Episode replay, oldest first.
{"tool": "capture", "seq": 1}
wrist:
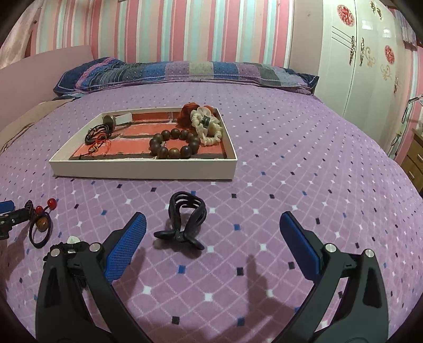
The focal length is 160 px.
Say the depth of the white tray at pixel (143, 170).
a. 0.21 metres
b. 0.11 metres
a
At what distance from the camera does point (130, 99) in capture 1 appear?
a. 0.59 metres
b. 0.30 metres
a
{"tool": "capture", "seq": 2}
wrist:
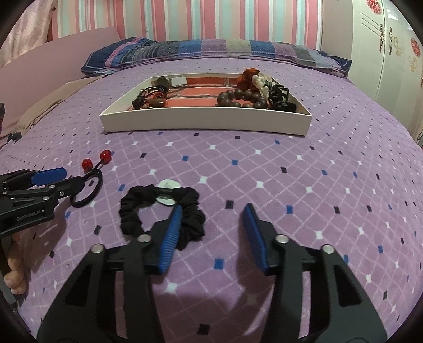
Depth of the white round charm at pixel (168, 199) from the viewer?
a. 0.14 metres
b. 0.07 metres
a
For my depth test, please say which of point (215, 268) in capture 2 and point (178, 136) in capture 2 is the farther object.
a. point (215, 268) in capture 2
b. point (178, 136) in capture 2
b
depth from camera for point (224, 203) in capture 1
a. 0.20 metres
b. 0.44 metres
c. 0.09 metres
a
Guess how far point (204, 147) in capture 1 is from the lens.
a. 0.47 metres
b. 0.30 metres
b
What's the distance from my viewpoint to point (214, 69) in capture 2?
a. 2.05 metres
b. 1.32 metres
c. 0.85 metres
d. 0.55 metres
d
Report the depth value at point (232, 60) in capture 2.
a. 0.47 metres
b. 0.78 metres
b
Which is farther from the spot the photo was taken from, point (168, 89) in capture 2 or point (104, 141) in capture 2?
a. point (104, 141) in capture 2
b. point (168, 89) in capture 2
b
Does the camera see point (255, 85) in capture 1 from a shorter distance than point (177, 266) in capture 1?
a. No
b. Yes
a
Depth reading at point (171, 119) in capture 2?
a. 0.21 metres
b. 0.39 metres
a
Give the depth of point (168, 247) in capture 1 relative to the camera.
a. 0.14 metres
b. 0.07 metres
a
